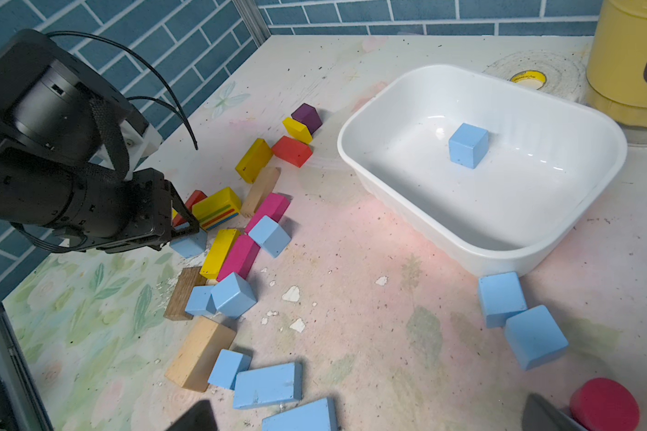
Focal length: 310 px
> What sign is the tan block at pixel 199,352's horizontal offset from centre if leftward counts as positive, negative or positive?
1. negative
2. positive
2
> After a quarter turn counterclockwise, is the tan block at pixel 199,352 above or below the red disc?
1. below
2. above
1
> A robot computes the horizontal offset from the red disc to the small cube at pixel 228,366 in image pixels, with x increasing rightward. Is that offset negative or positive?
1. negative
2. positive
1
